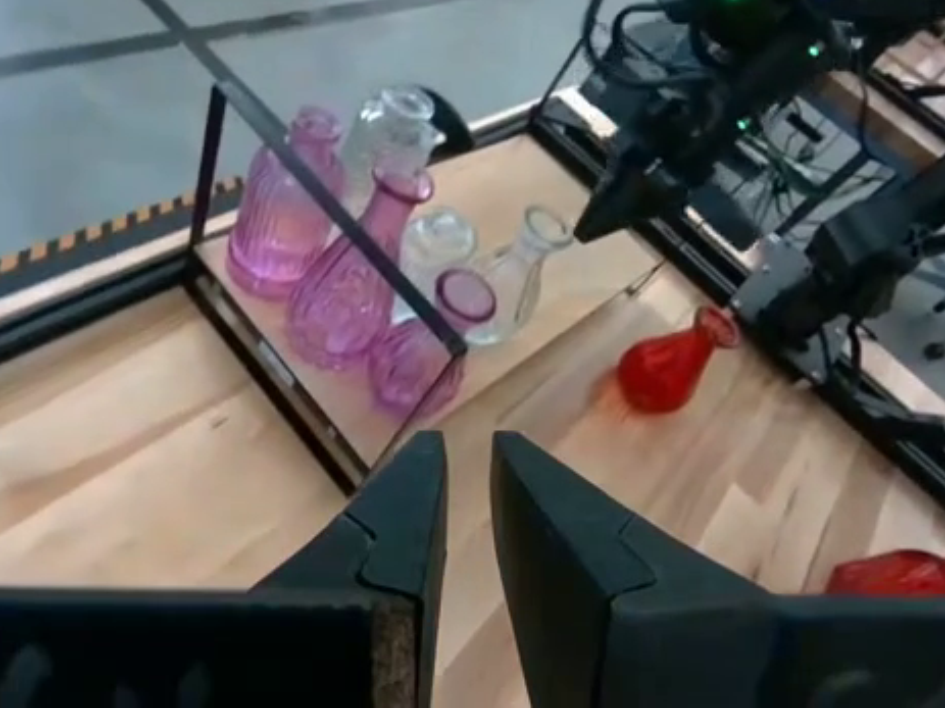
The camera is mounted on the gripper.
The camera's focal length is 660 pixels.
**In this image, is the ribbed pink vase seen at [280, 229] less than 20 centimeters from the tips of the fingers? Write 1 for yes and 0 for no.**
0

